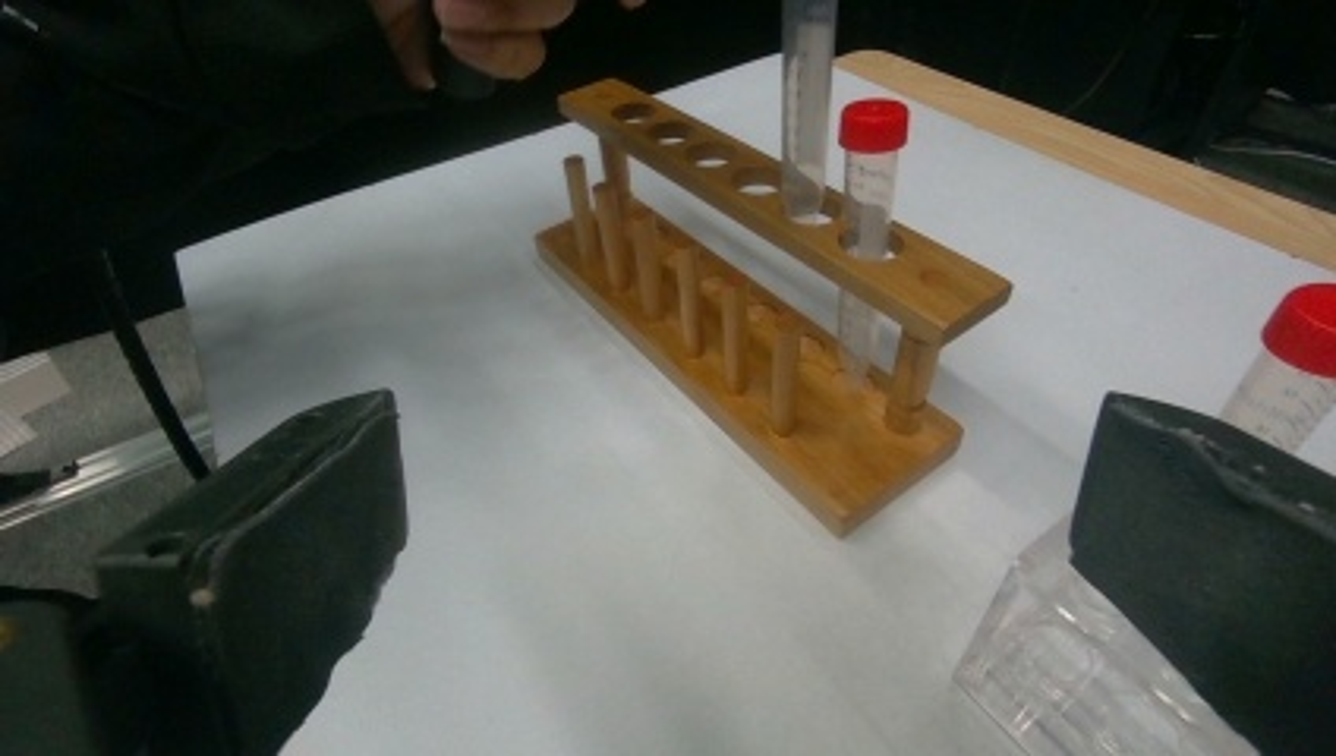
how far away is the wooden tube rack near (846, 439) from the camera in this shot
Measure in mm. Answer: 270 millimetres.
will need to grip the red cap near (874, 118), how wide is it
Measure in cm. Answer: 1.9 centimetres.
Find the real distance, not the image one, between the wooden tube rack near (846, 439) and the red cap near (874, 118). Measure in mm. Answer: 121 millimetres.
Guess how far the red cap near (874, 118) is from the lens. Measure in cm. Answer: 20.8 centimetres.
